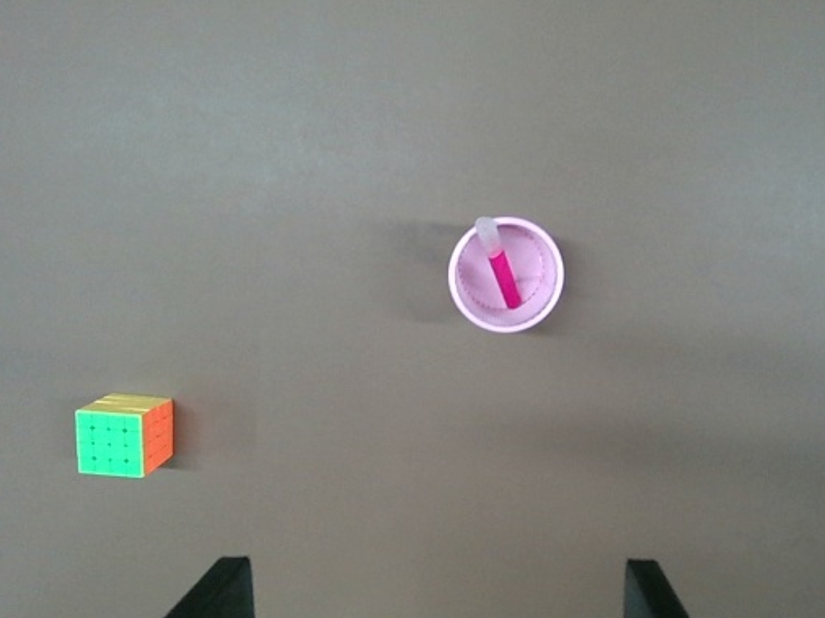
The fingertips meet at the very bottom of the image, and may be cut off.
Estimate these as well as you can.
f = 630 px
1. Quick one: depth of the pink marker, in metres? Round it. Digits only.
0.48
2. fingers to the pink cup how far
I need it in metres. Round it. Digits only.
0.45
3. to reach the pink marker do the jaws go right? Write 1 for yes and 0 for no.
1
4. Up or down from the gripper's aim in the wrist cam: how far to the pink marker, in metres? Round it.
up by 0.13
